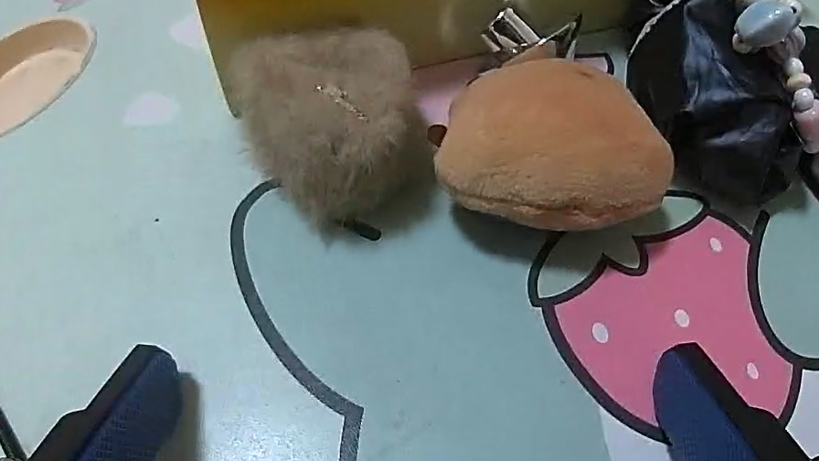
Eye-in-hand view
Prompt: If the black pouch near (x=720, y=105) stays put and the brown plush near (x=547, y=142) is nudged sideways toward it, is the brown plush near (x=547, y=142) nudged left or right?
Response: right

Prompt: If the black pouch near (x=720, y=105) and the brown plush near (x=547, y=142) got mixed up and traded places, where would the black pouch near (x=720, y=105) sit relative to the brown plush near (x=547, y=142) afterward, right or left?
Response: left

